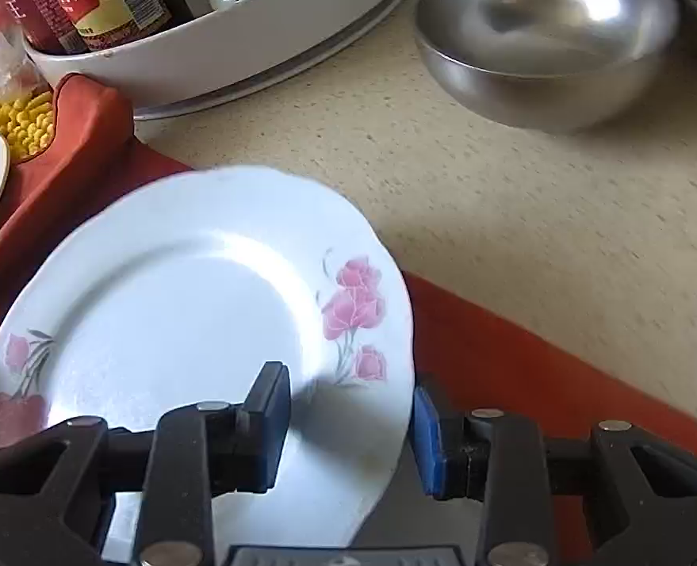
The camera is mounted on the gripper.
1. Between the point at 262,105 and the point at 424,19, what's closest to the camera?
point at 424,19
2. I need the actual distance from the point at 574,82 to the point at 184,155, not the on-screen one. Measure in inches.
8.0
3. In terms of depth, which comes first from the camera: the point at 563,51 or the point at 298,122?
point at 563,51
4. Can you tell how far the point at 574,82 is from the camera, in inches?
7.6
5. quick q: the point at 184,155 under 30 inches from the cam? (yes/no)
Yes.
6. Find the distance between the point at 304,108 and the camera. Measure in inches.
11.9
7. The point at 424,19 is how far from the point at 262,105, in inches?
4.3
